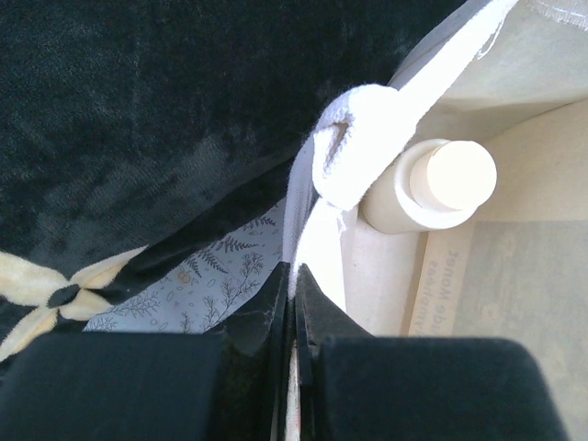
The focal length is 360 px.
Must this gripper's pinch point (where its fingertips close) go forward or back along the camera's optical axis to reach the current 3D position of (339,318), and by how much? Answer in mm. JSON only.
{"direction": "back", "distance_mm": 61}

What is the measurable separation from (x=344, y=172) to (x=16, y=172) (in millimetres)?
170

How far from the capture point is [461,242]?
0.337m

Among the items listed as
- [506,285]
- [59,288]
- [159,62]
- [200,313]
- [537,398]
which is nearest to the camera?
[537,398]

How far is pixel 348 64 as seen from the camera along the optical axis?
22.9 centimetres

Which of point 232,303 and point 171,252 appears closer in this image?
point 171,252

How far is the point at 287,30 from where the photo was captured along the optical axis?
0.195 m

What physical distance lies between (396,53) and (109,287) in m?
0.280

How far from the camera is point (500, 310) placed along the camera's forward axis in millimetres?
284

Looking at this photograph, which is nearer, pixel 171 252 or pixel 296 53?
pixel 296 53

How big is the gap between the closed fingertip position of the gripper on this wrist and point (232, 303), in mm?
244

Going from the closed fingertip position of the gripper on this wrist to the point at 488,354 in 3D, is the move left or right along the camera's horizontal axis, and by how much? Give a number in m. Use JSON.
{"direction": "right", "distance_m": 0.021}

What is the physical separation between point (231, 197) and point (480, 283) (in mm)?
225

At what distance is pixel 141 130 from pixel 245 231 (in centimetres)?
20.0

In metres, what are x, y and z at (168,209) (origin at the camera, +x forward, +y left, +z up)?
(0.245, 0.088, 0.012)

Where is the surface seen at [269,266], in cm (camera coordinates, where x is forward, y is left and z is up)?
(38.0, 2.9, -4.3)

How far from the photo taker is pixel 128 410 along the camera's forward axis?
0.097 ft

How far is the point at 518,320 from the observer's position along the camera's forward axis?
267 millimetres

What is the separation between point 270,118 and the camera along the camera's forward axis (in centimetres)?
23.0

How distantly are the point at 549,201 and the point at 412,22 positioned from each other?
0.161m

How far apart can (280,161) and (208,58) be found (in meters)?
0.108

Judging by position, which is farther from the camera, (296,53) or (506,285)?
(506,285)

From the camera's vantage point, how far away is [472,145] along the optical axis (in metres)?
0.230

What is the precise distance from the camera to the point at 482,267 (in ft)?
1.013

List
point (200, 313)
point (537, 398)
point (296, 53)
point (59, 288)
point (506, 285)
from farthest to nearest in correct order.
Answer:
point (200, 313)
point (506, 285)
point (59, 288)
point (296, 53)
point (537, 398)

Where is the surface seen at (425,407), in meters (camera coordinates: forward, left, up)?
(0.030, -0.011, -0.015)

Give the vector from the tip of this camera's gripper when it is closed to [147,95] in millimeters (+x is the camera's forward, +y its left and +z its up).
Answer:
(33, 73, 86)
